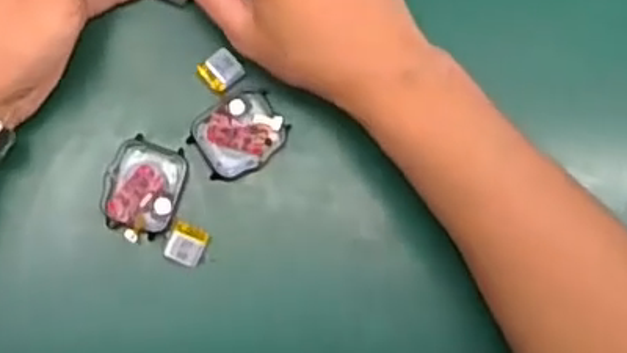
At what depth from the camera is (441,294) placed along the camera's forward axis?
457 millimetres

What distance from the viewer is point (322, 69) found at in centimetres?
41.1

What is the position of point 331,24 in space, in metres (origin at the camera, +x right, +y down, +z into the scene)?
(0.008, -0.069, 0.406)

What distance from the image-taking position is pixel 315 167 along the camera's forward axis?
468mm

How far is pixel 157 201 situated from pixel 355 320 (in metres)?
0.117

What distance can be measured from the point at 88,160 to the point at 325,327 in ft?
0.487

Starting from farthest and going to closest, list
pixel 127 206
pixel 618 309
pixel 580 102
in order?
1. pixel 580 102
2. pixel 127 206
3. pixel 618 309

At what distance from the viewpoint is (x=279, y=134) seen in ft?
1.531

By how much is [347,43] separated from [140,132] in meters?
0.121

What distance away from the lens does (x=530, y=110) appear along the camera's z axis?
1.723 ft

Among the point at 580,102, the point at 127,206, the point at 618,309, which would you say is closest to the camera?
the point at 618,309

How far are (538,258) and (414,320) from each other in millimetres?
82

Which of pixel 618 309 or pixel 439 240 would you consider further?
pixel 439 240

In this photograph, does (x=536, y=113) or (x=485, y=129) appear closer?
(x=485, y=129)

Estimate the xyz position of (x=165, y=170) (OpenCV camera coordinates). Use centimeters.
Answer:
(-7.6, -0.3, 45.8)

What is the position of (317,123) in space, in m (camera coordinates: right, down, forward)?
(0.002, -0.028, 0.468)

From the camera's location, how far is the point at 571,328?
403 millimetres

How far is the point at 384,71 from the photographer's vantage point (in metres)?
0.416

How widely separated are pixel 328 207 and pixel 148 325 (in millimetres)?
110

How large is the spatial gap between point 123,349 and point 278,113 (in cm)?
14.4

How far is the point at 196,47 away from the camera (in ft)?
1.537

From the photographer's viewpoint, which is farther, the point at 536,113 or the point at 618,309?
the point at 536,113

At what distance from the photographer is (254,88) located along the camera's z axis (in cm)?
46.6
